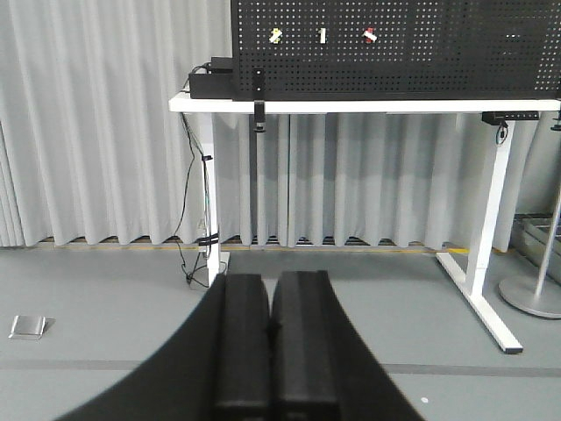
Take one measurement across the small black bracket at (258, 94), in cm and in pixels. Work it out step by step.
True span ~ 18.1 cm
Edge pixels: (258, 67), (259, 132)
Span in pixels = sqrt((259 - 258)**2 + (132 - 67)**2) = 65 px
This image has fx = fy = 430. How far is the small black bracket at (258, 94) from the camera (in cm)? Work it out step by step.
Distance from the camera = focal length * true span / span in pixels = 430 * 18.1 / 65 = 119.7 cm
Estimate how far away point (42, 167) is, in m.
2.003
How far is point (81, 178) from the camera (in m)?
2.028
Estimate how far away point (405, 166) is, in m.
2.003
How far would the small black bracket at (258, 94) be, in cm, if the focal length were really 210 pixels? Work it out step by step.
Distance from the camera = focal length * true span / span in pixels = 210 * 18.1 / 65 = 58.5 cm
